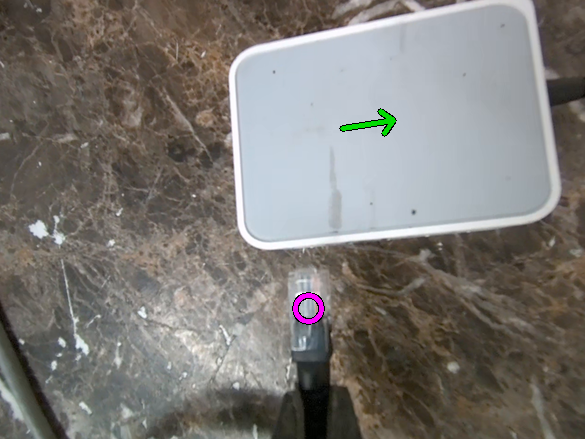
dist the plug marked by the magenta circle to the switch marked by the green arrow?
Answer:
approx. 66 mm
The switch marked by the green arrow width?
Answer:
approx. 73 mm
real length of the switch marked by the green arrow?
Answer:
approx. 105 mm
